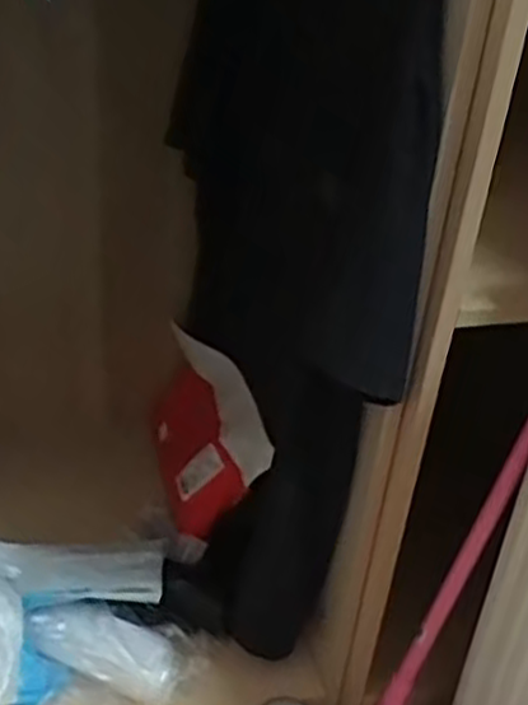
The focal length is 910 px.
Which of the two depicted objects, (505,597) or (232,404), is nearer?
(505,597)

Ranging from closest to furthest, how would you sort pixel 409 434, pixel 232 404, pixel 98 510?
pixel 409 434 → pixel 232 404 → pixel 98 510

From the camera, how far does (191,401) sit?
3.858 feet

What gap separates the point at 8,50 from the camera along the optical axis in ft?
3.42

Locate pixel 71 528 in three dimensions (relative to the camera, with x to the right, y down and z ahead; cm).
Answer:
(-28.1, 25.9, 132.8)

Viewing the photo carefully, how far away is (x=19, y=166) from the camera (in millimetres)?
1129

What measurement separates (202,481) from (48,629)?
24.7 centimetres

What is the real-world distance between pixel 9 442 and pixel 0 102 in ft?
1.53

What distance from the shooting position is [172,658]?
916mm

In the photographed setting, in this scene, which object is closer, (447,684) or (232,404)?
(447,684)

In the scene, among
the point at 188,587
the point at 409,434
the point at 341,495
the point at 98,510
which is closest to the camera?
the point at 409,434

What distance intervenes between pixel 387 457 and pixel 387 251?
7.86 inches

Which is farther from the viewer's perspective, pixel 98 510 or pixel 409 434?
pixel 98 510

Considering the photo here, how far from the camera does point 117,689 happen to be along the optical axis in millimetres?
893

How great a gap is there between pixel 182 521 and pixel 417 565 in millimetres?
335

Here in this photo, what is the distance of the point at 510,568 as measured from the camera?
2.616 ft

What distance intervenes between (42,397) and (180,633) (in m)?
0.45

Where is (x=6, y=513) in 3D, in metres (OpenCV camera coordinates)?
(-0.368, 0.232, 1.305)

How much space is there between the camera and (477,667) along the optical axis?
84.5cm

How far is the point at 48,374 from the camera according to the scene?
4.137 ft

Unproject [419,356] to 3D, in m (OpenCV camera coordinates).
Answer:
(0.125, 0.004, 0.723)

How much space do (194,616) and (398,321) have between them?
429 mm

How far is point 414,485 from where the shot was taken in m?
0.81
